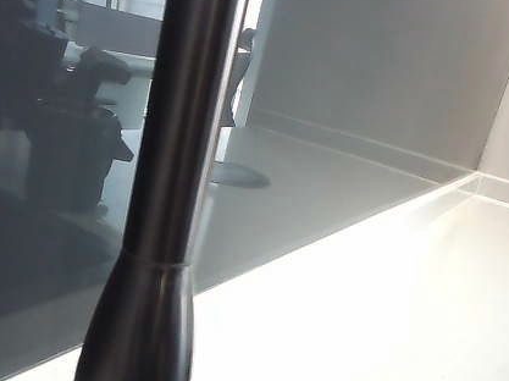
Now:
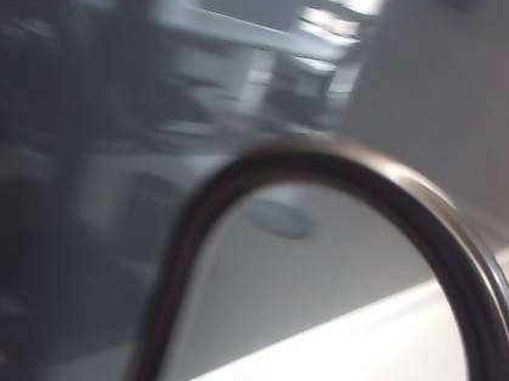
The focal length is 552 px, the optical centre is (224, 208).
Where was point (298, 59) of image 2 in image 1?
out of view
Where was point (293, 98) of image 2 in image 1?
out of view
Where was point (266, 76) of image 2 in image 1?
out of view
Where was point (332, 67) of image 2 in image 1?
out of view
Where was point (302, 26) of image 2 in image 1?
out of view
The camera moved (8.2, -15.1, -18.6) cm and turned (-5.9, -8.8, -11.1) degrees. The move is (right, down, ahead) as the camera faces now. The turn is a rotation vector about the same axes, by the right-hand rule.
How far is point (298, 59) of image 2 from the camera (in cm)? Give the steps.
Match in image 1: out of view, so can't triangulate
Estimated depth ≈ 44.0 cm
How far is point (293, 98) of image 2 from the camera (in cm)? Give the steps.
Match in image 1: out of view, so can't triangulate
Estimated depth ≈ 46.2 cm
